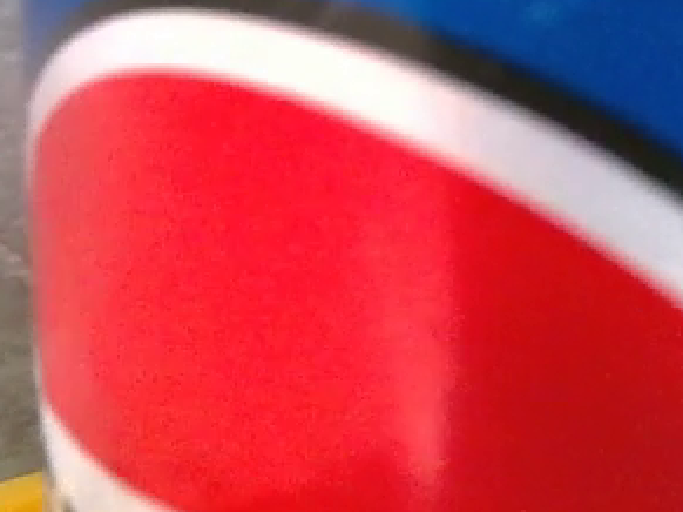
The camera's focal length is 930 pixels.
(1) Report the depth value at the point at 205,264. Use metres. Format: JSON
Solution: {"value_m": 0.050}
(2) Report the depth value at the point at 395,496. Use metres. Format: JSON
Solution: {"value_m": 0.048}
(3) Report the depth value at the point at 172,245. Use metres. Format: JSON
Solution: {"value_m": 0.051}
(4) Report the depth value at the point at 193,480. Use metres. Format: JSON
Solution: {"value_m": 0.053}
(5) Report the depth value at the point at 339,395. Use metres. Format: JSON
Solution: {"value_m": 0.048}
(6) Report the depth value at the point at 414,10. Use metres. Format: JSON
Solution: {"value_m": 0.044}
